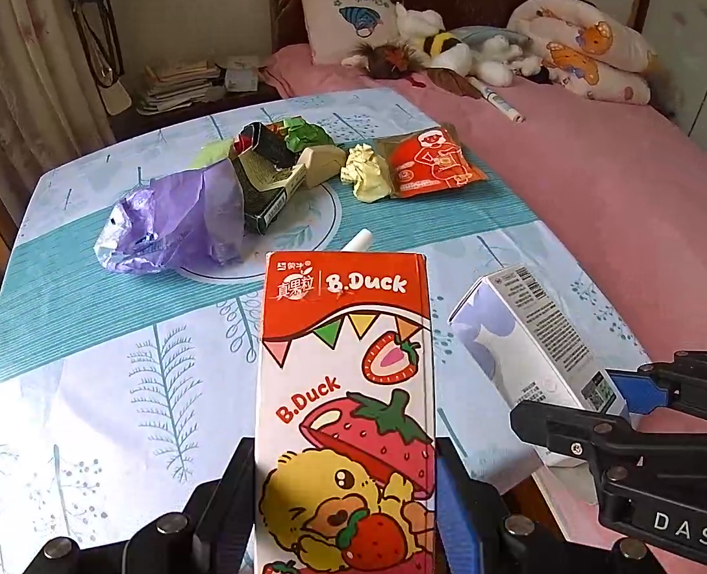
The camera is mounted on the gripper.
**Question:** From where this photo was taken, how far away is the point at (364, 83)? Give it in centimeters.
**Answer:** About 103.5 centimeters from the camera.

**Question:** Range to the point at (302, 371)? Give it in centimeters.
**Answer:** Roughly 10.5 centimeters from the viewpoint.

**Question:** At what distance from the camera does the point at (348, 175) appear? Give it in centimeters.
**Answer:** It's 42.6 centimeters away.

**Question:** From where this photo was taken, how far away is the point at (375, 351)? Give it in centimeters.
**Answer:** Maybe 10.8 centimeters.

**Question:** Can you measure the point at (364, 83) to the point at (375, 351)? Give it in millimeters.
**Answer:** About 1106 millimeters.

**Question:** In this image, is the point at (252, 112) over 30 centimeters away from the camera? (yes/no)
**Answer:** Yes

